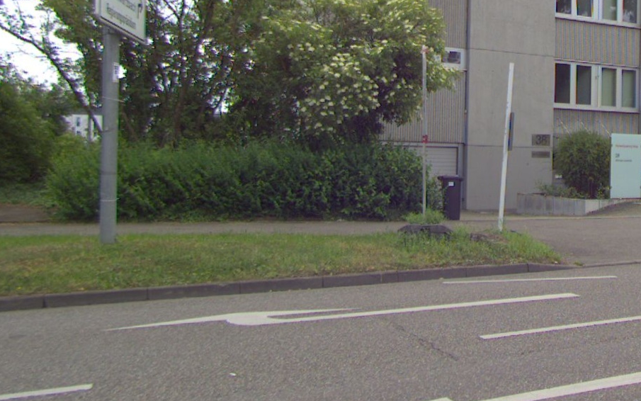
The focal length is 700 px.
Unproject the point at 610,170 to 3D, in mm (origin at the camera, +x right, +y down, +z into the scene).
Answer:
(8120, -752, 18613)

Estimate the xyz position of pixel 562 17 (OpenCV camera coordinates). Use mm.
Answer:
(8859, -6495, 24336)

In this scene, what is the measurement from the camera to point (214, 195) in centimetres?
1417

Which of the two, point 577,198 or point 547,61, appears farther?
point 547,61

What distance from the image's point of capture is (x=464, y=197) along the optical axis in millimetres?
23491

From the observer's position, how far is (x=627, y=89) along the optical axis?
2582 cm

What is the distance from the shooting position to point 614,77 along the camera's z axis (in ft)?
82.9

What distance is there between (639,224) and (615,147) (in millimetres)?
6718

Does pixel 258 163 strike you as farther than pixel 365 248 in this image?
Yes

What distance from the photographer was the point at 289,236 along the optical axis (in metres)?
10.1

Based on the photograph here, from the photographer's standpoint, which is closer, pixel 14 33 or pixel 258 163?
pixel 258 163

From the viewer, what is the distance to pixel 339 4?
1508cm

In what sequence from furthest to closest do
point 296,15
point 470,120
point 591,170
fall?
point 470,120 > point 591,170 > point 296,15

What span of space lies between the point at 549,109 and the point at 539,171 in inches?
90.3

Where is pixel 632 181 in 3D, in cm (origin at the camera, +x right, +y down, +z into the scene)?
(892, -47, 1887)

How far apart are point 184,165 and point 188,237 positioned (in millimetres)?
4578

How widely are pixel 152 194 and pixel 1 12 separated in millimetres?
5421

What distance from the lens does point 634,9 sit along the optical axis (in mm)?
25384

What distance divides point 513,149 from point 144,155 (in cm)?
1397

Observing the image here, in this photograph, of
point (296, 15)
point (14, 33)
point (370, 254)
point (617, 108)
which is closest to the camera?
point (370, 254)

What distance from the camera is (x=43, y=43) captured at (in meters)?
16.5

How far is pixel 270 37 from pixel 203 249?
27.9ft

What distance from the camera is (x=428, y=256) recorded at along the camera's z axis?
9.41 meters
